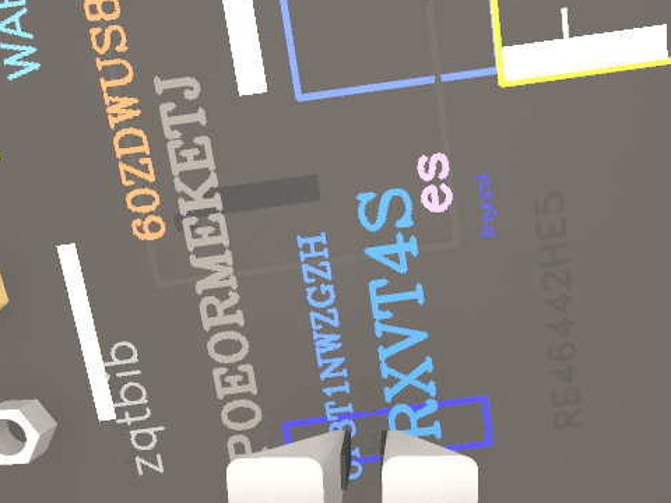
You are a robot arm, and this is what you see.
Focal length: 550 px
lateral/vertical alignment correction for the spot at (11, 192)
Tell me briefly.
9.6 cm left and 7.1 cm up, roughly.
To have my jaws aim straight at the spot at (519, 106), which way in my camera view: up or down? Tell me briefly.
Shift up.
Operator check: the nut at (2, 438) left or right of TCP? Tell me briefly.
Should be left.
